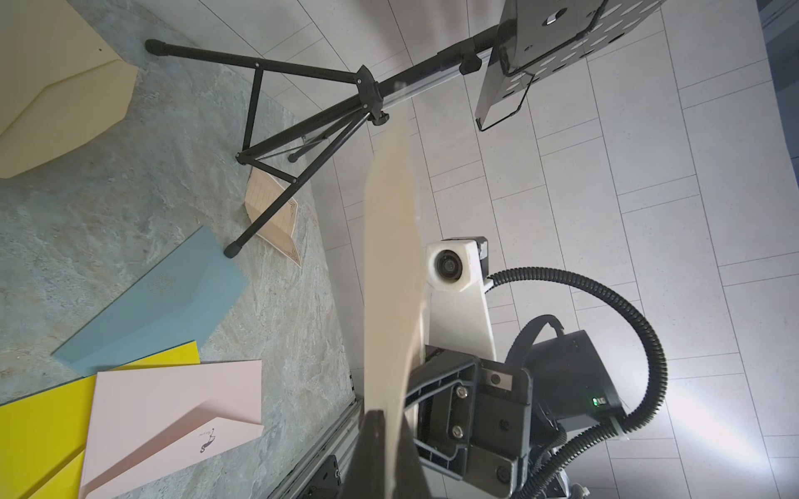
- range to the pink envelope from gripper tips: 369 mm
